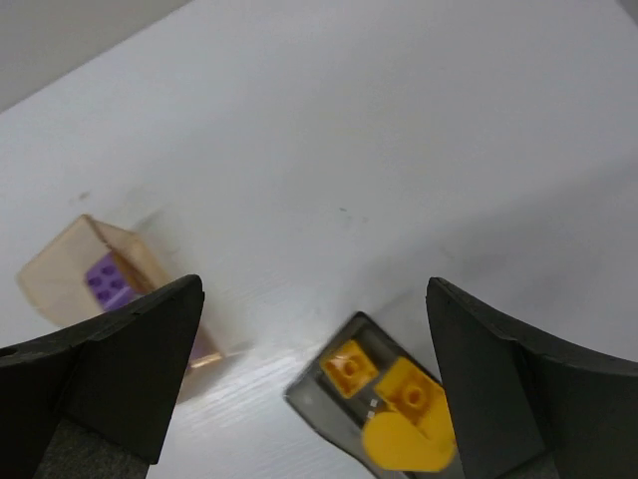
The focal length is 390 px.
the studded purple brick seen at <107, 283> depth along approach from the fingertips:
10 cm
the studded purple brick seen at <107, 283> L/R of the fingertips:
Left
